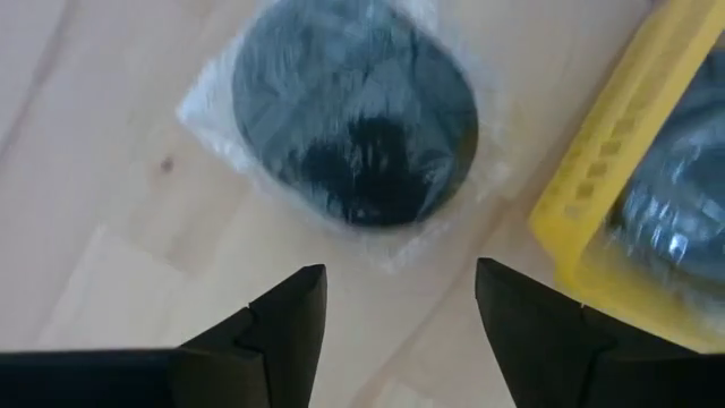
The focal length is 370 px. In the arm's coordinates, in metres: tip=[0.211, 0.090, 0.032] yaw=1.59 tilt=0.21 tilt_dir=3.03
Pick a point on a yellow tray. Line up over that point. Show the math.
Yellow tray: at (675, 39)
Spot straight below the gripper: (388, 239)
Offset right in the image ≈ 0.069 m
Offset up in the image ≈ 0.064 m
Image right, in the arm's axes = (cos(yaw), sin(yaw)) = (cos(1.59), sin(1.59)) = (-0.019, 1.000)
Image up, in the arm's axes = (-sin(yaw), cos(yaw)) = (-1.000, -0.019)
Move = offset right × image right + offset up × image up = 0.069 × (-0.019, 1.000) + 0.064 × (-1.000, -0.019) = (-0.065, 0.068) m
Target = tip + move = (0.211, 0.090) + (-0.065, 0.068) = (0.146, 0.158) m
Length of the move = √((-0.065)² + 0.068²) = 0.094 m
Lined up already (within 0.02 m)? 0.094 ≥ 0.02, so no
